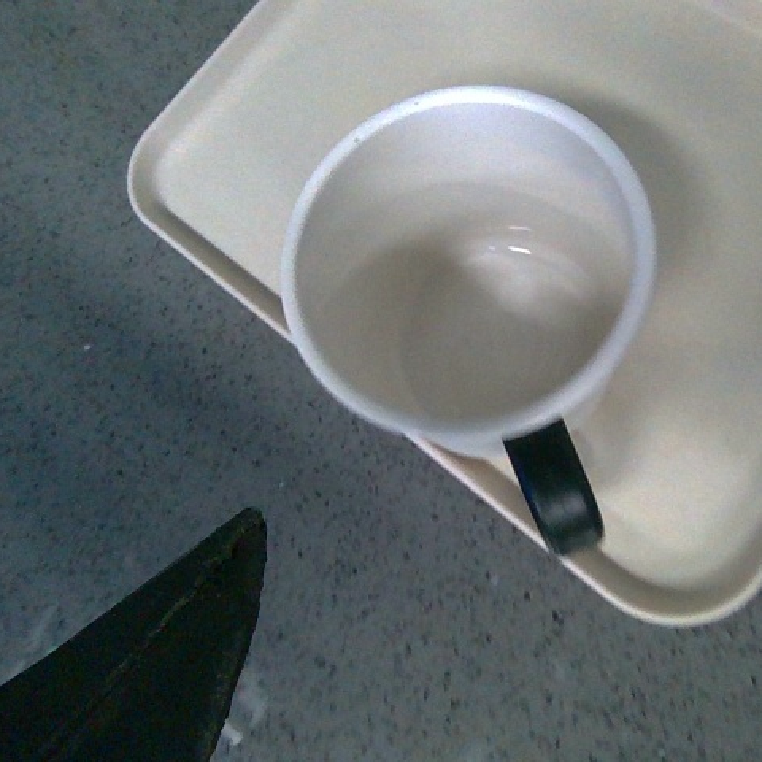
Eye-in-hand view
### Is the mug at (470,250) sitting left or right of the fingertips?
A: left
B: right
A: left

